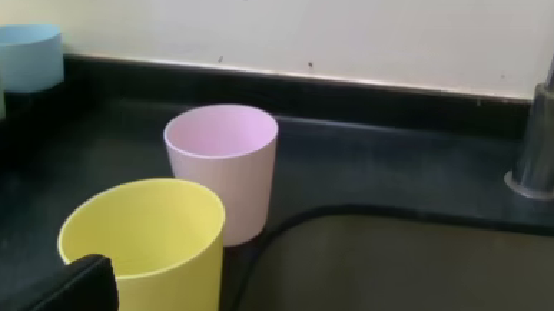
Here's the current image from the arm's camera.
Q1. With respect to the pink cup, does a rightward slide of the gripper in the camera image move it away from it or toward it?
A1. away from it

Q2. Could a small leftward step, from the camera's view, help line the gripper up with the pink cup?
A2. yes

